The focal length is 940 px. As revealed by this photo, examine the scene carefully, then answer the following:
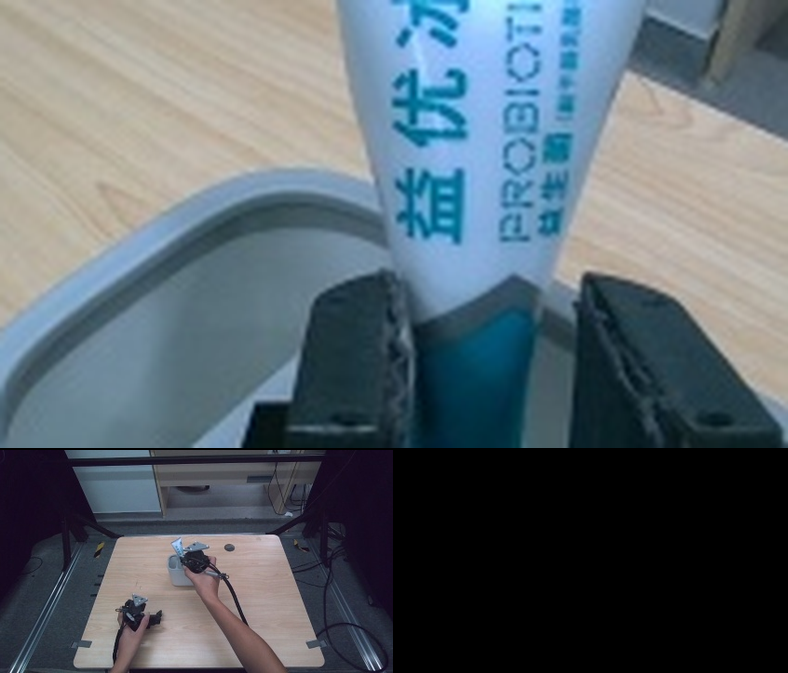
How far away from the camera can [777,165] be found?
1.115 ft

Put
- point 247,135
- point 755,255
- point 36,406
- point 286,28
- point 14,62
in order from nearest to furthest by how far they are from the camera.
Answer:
1. point 36,406
2. point 755,255
3. point 247,135
4. point 14,62
5. point 286,28

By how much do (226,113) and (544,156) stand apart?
0.901 ft

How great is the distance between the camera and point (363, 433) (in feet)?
0.24

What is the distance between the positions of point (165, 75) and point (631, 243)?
187 millimetres

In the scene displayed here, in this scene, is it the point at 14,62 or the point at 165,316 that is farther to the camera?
the point at 14,62

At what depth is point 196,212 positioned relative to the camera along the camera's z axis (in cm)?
14.6

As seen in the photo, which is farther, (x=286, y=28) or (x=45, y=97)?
(x=286, y=28)

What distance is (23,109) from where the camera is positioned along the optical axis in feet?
1.13

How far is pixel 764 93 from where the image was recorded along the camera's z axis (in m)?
1.41

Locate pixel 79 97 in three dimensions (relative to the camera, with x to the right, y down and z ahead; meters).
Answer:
(-0.117, -0.047, 0.353)

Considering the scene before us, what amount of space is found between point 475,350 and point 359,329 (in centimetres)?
1.2

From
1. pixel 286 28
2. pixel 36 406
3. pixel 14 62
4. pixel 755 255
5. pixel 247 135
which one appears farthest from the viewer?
pixel 286 28

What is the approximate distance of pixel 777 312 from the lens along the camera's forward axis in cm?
28.7

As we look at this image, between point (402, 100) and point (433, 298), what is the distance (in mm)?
19

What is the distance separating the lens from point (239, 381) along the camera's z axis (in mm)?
167

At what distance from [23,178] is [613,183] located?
0.664ft

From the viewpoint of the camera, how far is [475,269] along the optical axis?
0.09 m

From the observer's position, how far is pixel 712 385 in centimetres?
8.0

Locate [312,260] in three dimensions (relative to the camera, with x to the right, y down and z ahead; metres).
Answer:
(-0.014, 0.007, 0.164)

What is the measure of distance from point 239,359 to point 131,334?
0.081ft

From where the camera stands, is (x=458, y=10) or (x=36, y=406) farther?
(x=36, y=406)

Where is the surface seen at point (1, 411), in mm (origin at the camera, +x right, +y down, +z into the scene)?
(-51, 25, 121)
